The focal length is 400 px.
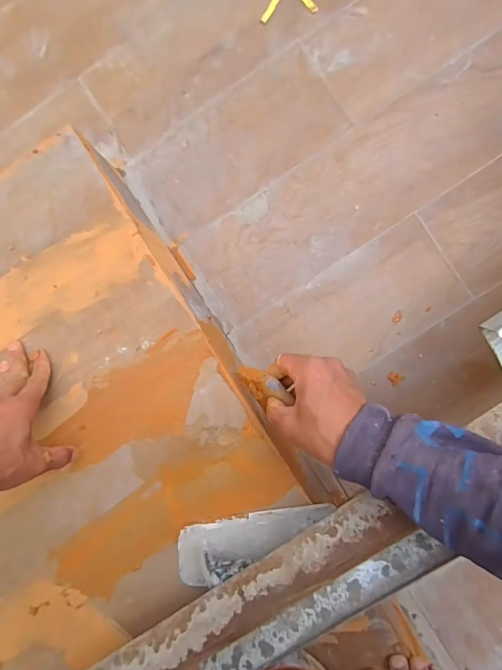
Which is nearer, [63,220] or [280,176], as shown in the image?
[63,220]

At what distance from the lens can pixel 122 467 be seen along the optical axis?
45.3 centimetres

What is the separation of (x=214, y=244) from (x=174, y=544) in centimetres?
39.8

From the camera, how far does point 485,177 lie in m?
0.557

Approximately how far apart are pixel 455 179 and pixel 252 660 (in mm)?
625

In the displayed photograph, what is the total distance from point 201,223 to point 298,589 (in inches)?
18.56

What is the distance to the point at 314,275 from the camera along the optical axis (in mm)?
580

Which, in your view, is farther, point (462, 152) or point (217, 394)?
point (462, 152)

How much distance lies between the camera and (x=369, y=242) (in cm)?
57.2

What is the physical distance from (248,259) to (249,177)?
121mm

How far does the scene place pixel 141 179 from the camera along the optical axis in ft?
1.943

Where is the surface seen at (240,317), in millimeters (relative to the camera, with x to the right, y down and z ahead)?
(-16, -26, 586)

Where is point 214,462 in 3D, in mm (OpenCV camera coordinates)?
(-41, 142, 444)

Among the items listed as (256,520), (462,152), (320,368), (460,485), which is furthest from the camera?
(462,152)

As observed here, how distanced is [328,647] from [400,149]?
63.3cm

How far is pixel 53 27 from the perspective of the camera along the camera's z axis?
60.0cm

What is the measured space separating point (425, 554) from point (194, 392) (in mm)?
272

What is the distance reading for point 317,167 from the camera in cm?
57.4

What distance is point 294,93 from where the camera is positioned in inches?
22.63

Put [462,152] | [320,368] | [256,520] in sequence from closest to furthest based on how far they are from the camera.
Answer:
1. [320,368]
2. [256,520]
3. [462,152]

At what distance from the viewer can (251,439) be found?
1.449 feet

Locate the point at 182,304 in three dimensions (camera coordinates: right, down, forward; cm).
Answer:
(-7.8, -3.4, 44.4)

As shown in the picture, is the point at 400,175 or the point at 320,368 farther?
the point at 400,175
